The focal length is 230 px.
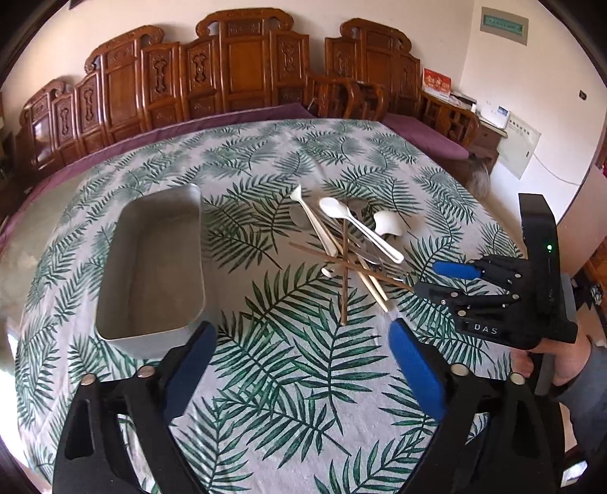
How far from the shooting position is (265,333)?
217 mm

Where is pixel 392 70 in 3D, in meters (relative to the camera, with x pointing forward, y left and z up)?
(1.050, -0.572, 1.209)

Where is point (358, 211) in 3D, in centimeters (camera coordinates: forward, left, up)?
(34.4, -8.4, 7.2)

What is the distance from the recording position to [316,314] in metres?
0.235

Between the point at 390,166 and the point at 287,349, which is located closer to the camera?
the point at 287,349

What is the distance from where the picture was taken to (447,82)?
110.6cm

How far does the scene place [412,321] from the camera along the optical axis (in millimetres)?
233

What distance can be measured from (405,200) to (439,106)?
4.234 feet

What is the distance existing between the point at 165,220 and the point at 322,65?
51.72 inches

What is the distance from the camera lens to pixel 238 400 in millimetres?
173

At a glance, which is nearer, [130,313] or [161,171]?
[130,313]

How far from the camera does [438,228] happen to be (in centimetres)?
34.0

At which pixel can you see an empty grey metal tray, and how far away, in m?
(144, 342), 0.155 m

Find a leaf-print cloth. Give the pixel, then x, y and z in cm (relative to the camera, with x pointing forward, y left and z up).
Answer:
[296,399], at (17.8, 0.6, -12.3)

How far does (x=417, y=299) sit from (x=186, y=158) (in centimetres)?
51.6

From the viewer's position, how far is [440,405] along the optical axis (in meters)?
0.059

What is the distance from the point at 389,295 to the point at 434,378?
19.3cm

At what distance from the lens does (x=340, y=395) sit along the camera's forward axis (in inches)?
7.17
